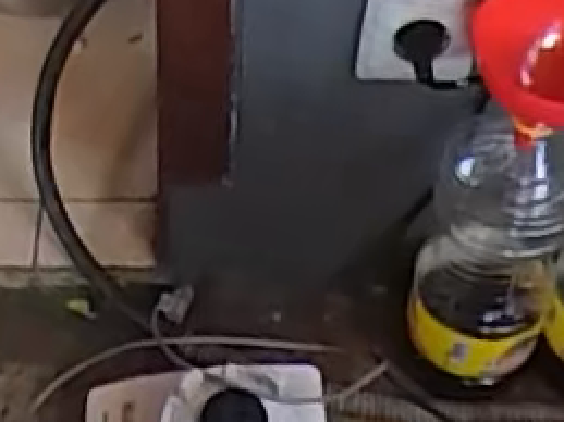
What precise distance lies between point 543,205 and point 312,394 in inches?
7.99

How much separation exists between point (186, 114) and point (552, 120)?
0.269 metres

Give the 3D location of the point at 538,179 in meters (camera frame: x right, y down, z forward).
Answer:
(0.165, -0.021, 0.797)

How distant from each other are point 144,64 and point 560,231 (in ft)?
1.497

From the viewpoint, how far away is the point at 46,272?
98.2 cm

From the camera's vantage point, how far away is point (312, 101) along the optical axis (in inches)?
32.03

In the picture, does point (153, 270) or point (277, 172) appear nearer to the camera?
point (277, 172)

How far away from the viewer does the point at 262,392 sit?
83.3cm

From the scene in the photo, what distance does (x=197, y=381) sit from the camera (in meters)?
0.829

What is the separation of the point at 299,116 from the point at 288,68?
0.131ft

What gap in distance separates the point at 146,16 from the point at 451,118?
39.4 cm

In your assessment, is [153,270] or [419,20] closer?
[419,20]

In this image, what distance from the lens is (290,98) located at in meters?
0.816

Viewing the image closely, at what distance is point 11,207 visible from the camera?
983mm

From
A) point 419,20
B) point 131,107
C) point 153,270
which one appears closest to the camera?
point 419,20

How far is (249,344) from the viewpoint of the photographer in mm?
962

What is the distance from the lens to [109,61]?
3.599 feet

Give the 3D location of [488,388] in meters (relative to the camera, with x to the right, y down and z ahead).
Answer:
(0.159, 0.136, 0.963)

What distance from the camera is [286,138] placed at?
0.843 m

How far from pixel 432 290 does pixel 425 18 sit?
0.831 ft

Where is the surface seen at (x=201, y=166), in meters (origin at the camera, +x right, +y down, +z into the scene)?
(-0.060, -0.033, 0.904)

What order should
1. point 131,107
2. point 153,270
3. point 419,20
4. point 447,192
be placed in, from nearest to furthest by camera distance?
point 419,20 < point 447,192 < point 153,270 < point 131,107
